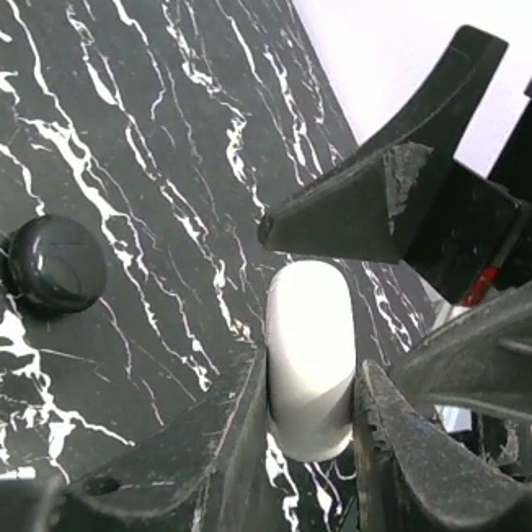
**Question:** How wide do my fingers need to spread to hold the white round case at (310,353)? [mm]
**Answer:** 19 mm.

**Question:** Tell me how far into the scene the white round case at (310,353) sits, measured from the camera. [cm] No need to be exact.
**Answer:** 14 cm.

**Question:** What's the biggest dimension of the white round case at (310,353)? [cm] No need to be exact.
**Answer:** 5 cm.

